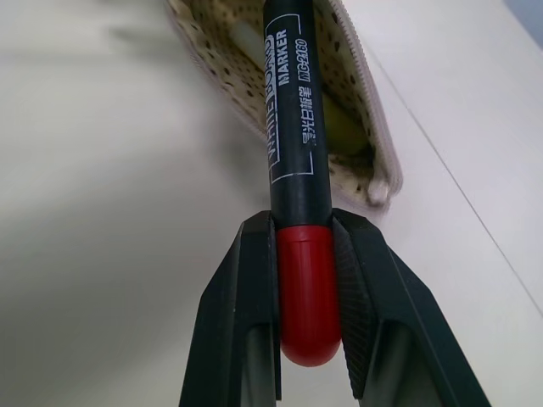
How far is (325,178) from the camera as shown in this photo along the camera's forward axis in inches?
3.80

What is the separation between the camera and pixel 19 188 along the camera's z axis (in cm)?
14.2

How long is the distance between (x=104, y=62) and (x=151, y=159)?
0.217 feet

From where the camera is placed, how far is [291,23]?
108 mm

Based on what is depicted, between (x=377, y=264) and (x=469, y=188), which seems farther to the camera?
(x=469, y=188)

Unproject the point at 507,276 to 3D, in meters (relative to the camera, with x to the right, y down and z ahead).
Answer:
(0.190, 0.058, 0.261)

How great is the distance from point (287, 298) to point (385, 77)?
29.6 cm

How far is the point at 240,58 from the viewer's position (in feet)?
0.602

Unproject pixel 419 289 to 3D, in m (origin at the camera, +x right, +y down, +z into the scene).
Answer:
(0.029, 0.017, 0.064)

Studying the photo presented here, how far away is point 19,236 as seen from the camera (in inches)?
5.32

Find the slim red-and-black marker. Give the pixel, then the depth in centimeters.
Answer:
(293, 127), 9.9 centimeters

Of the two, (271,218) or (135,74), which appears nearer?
(271,218)

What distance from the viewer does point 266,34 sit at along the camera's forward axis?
0.371 ft

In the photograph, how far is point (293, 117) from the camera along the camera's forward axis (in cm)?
10.0

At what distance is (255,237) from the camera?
0.078 meters

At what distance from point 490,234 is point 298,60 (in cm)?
25.7

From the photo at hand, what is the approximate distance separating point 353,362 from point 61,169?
0.488 ft

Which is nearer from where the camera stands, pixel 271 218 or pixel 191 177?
pixel 271 218

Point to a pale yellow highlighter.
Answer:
[343,127]
